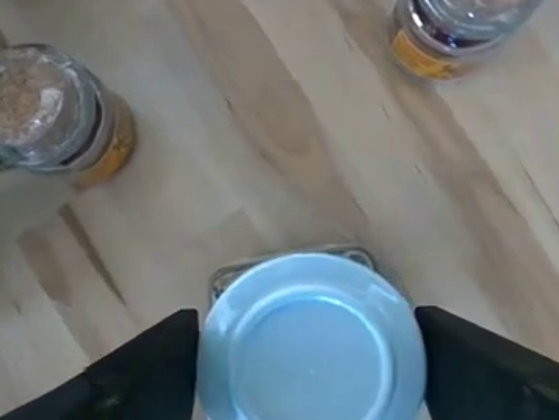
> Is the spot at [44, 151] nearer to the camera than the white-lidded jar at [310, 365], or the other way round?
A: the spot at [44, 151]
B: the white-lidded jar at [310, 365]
B
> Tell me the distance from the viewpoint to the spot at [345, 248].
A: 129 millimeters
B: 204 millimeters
B
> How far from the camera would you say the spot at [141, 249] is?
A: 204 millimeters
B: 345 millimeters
A
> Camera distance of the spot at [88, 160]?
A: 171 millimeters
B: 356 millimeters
A
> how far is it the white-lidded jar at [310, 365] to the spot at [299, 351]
3 millimeters
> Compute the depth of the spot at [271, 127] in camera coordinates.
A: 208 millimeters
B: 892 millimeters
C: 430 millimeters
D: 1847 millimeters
A
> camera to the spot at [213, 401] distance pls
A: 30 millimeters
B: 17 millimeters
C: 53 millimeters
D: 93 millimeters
D
